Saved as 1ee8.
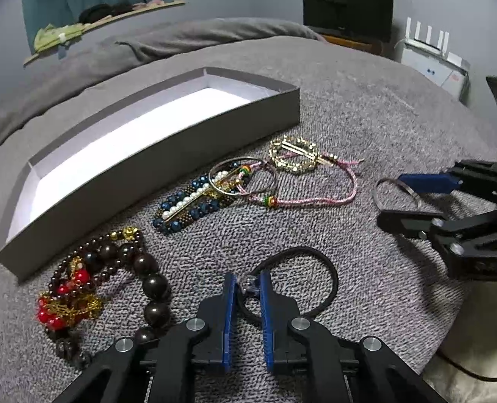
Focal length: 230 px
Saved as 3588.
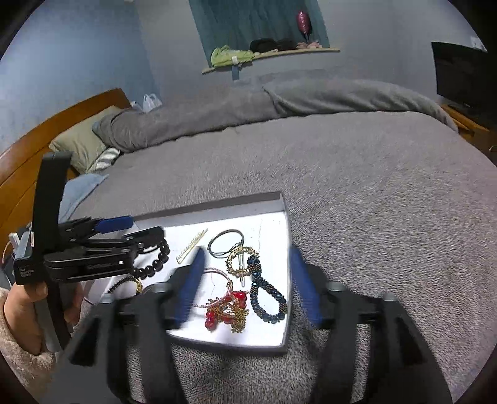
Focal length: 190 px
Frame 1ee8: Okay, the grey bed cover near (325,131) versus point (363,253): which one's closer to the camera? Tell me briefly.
That's point (363,253).
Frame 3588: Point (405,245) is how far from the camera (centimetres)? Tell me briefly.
The depth is 15.8 cm.
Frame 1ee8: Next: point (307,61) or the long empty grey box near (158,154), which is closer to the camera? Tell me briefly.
I'd say the long empty grey box near (158,154).
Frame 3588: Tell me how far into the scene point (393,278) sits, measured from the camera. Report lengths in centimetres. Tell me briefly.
About 13.7 cm.
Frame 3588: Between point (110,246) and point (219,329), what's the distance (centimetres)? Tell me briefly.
Estimated: 13.0 cm.
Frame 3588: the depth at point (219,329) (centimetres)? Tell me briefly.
I'd estimate 15.6 cm.
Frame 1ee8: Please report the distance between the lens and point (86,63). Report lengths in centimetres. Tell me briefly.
54.4 cm from the camera.
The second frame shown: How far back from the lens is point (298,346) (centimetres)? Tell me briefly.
Point (298,346) sits about 12.3 cm away.
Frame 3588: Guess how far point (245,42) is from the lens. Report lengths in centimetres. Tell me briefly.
The depth is 190.9 cm.
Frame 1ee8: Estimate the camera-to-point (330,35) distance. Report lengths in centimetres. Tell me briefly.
Estimated at 123.4 cm.
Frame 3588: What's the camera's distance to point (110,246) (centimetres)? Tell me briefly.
It's roughly 14.0 cm from the lens.
